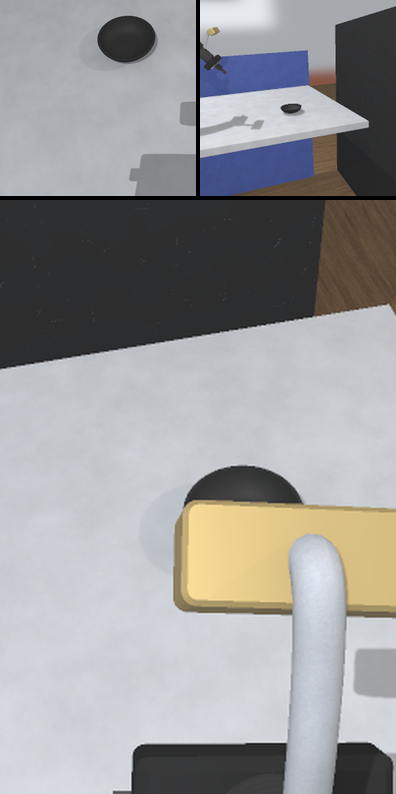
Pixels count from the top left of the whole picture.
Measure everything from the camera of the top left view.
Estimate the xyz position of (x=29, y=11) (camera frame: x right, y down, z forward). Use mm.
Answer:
(-150, -191, 538)

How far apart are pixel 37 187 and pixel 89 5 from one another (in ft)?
1.217

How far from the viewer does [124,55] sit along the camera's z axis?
449 mm

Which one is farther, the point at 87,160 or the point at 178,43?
the point at 178,43

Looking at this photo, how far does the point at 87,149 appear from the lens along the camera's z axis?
1.257 ft

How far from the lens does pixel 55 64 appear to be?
464 millimetres

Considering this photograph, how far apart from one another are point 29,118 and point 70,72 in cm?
11.1

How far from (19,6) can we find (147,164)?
43.2 centimetres

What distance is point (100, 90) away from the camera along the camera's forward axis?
0.427 m

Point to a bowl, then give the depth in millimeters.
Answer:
[126, 38], 466 millimeters

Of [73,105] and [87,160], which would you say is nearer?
[87,160]

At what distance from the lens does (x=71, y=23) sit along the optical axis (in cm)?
50.6

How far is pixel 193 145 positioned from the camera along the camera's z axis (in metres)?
0.368

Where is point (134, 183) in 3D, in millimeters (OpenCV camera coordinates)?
(52, 121, 353)

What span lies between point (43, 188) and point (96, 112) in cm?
14.4

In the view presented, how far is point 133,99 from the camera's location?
1.353 feet

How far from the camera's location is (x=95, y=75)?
44.2cm
